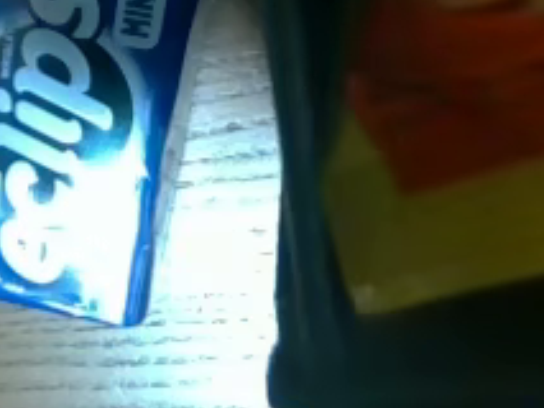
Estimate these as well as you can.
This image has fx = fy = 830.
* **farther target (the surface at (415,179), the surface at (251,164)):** The surface at (251,164).
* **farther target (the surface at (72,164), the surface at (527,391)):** The surface at (72,164).
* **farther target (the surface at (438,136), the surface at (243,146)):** The surface at (243,146).
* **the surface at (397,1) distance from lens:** 7 centimetres.
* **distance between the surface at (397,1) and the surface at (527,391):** 3 centimetres.
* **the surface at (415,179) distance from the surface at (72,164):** 6 centimetres.
